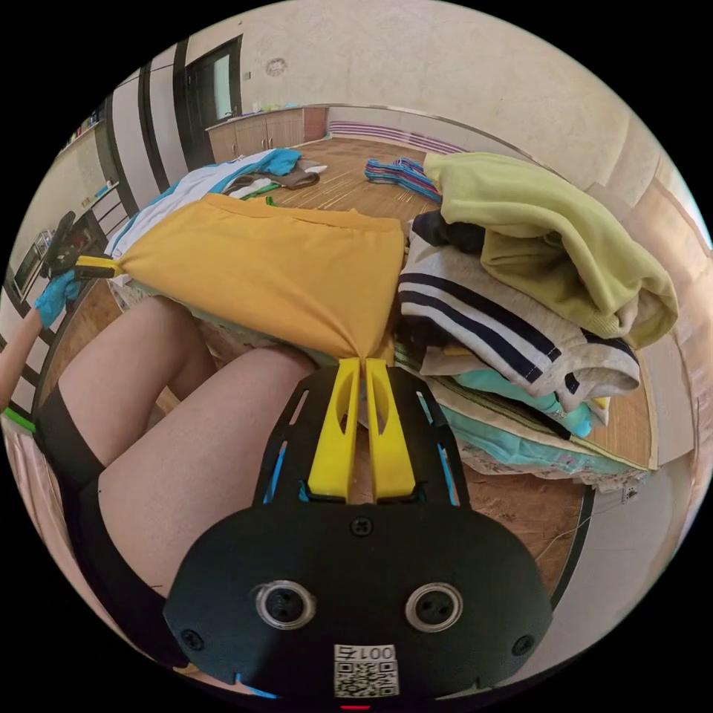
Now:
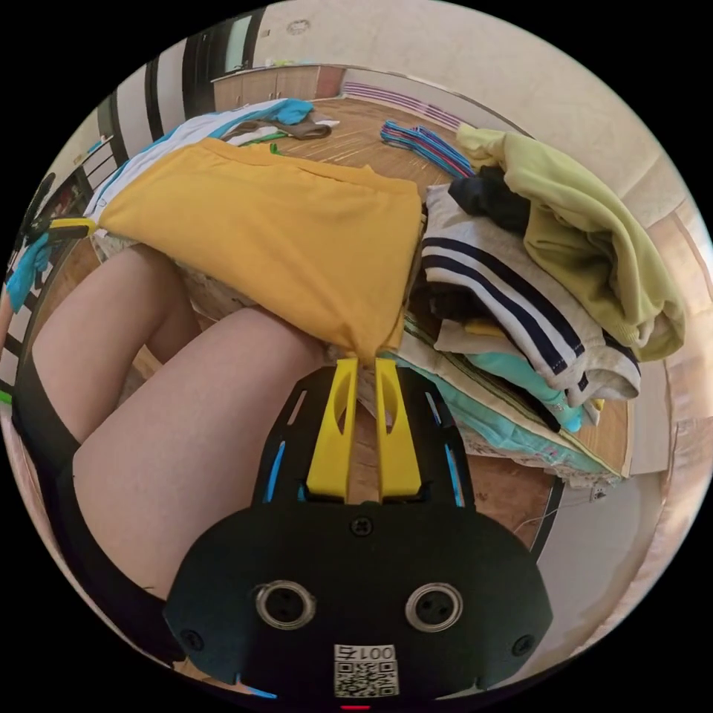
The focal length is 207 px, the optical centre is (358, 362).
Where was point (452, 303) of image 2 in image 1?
[423, 332]
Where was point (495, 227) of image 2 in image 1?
[459, 253]
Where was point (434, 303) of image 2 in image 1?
[412, 333]
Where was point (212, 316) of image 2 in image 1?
[226, 358]
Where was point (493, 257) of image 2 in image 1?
[455, 283]
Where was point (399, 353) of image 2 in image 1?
hidden
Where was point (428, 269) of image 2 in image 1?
[402, 304]
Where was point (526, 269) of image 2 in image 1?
[488, 288]
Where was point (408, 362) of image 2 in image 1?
hidden
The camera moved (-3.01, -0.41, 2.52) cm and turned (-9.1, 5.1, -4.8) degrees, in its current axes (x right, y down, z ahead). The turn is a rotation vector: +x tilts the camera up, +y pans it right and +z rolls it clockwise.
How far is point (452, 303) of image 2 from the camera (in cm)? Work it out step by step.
Same point in image 1: (423, 332)
Lens distortion: too large to triangulate
Estimated depth ≈ 15.9 cm
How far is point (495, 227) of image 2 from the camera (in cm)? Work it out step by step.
Same point in image 1: (459, 253)
Lens distortion: too large to triangulate
Estimated depth ≈ 14.1 cm
